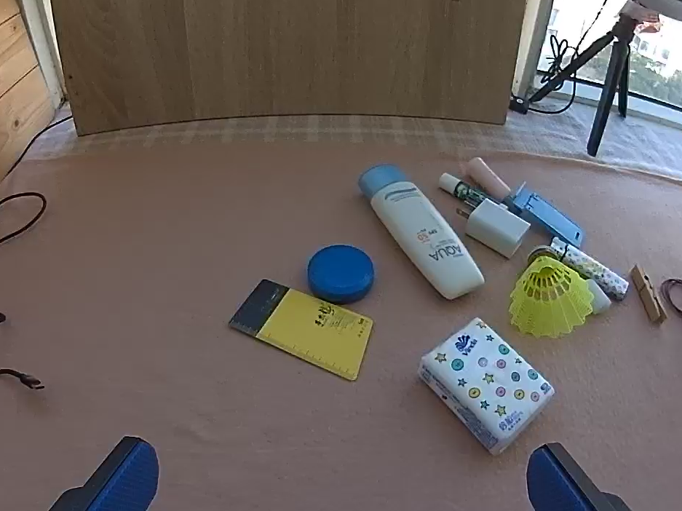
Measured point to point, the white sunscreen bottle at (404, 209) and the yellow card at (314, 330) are 12.5 centimeters apart.
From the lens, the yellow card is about 31.2 centimeters away.
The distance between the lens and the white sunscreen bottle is 35.2 centimeters.
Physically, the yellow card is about 9.4 centimeters in length.
